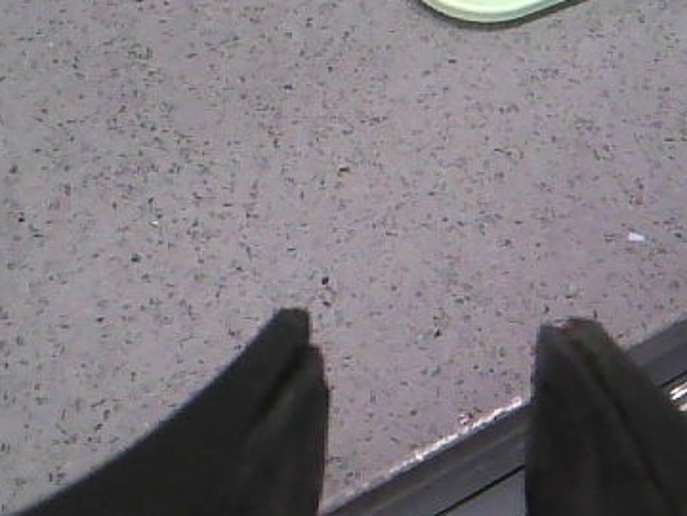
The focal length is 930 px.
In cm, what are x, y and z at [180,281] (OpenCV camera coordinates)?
(-5.1, 0.7, 30.4)

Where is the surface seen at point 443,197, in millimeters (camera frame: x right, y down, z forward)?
(34, -20, 314)

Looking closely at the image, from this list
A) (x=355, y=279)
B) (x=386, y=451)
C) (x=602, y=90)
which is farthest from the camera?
(x=602, y=90)

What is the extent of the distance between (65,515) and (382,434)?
0.681 ft

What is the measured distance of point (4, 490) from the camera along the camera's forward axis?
0.913 feet

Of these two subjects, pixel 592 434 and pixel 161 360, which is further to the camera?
pixel 161 360

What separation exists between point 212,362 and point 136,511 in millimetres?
215

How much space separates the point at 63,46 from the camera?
346mm

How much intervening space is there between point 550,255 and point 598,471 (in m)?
0.213

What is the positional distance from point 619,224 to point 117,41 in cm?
19.1

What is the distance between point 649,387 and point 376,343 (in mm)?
197

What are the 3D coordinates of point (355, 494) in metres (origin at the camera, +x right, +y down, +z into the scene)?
(0.004, 0.066, 0.272)

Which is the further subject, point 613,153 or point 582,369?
point 613,153

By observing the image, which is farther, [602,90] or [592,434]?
[602,90]

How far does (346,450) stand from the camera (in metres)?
0.278

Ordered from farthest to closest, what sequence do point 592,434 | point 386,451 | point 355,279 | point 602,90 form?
point 602,90 > point 355,279 > point 386,451 > point 592,434

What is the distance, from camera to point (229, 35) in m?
0.347

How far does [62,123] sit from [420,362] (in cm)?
14.9

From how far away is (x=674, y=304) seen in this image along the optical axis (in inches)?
11.58

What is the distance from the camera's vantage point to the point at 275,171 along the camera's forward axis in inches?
12.61

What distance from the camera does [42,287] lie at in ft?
0.999

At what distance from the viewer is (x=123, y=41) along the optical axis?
34.7 cm

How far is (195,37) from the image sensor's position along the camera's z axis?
34.7 centimetres
